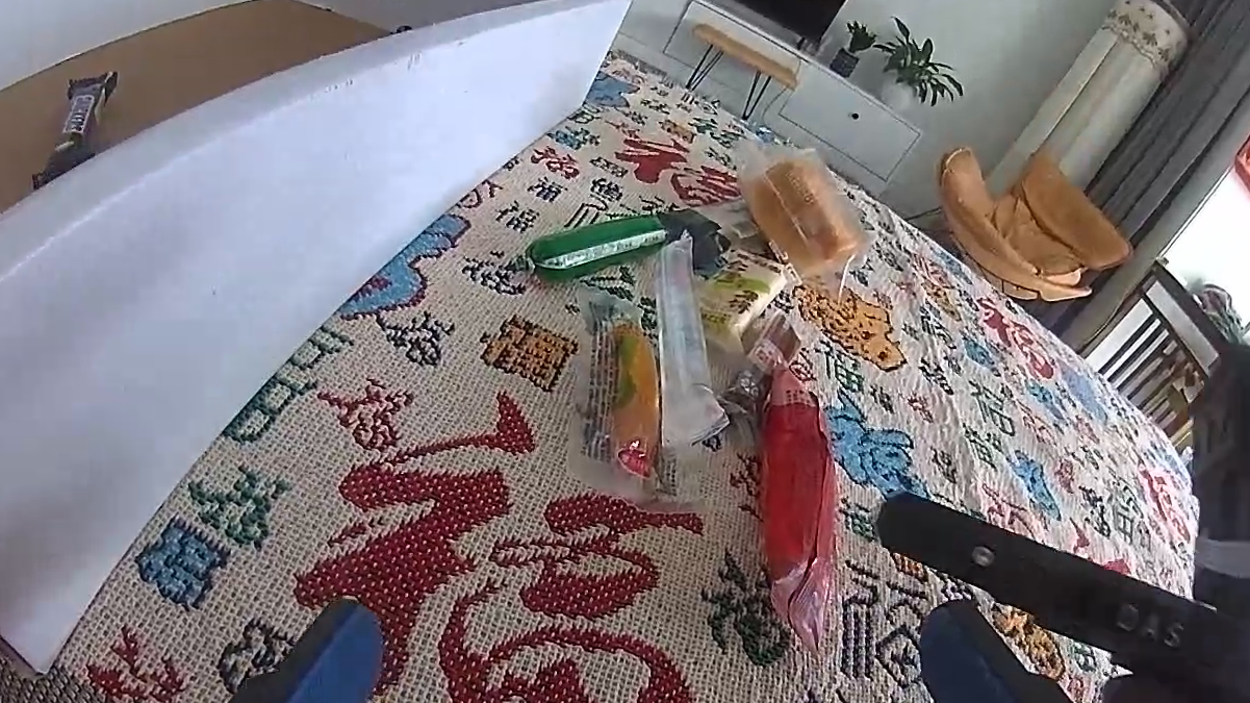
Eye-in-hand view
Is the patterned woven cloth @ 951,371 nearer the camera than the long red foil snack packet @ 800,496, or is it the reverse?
the long red foil snack packet
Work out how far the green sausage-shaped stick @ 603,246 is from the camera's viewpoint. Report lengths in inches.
12.0 inches
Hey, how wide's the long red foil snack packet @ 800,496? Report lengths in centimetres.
3.0 centimetres
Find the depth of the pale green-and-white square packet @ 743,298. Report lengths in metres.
0.333 metres
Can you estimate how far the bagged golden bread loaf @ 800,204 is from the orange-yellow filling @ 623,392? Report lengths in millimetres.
223 millimetres
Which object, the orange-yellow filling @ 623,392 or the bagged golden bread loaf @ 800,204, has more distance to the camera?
the bagged golden bread loaf
